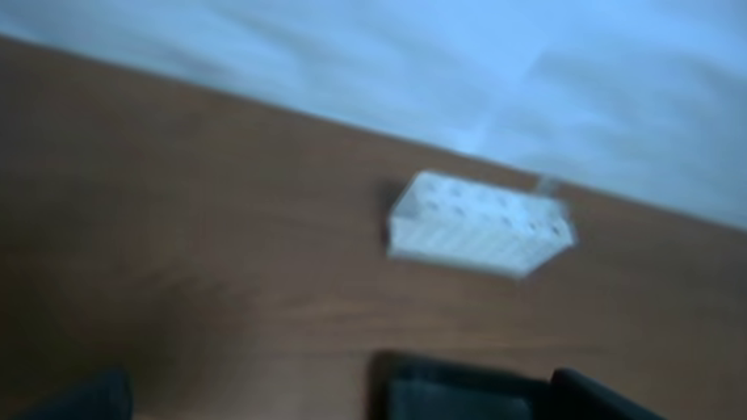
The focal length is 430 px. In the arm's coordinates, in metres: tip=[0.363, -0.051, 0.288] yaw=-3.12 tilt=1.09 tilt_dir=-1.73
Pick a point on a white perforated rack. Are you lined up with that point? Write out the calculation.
White perforated rack: at (468, 223)
Going straight down, the gripper lands: below the image
Offset right in the image ~ 0.195 m
Offset up in the image ~ 0.243 m
Image right, in the arm's axes = (cos(yaw), sin(yaw)) = (cos(-3.12), sin(-3.12)) = (-1.000, -0.022)
Image up, in the arm's axes = (-sin(yaw), cos(yaw)) = (0.022, -1.000)
Move = offset right * image right + offset up * image up = 0.195 * (-1.000, -0.022) + 0.243 * (0.022, -1.000) = (-0.190, -0.247) m
Target = tip + move = (0.363, -0.051) + (-0.190, -0.247) = (0.173, -0.298) m
Length of the move = sqrt((-0.190)**2 + (-0.247)**2) = 0.312 m
Lined up (within 0.02 m)? 0.312 >= 0.02, so no
